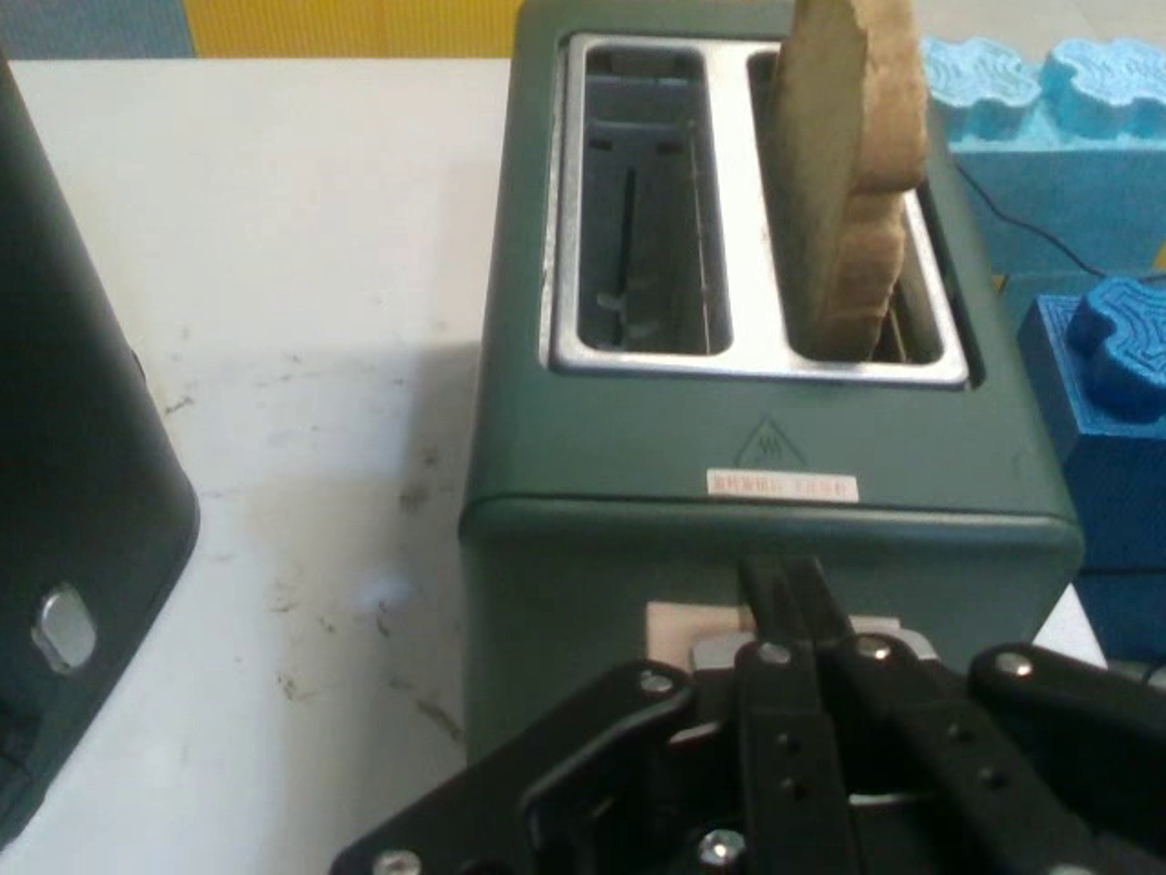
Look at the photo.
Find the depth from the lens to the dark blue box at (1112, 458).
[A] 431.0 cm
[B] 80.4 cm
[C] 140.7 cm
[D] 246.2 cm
[B]
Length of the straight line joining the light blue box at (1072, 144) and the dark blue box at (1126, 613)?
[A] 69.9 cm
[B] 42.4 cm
[B]
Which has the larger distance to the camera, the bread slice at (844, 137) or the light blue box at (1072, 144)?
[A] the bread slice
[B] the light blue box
[B]
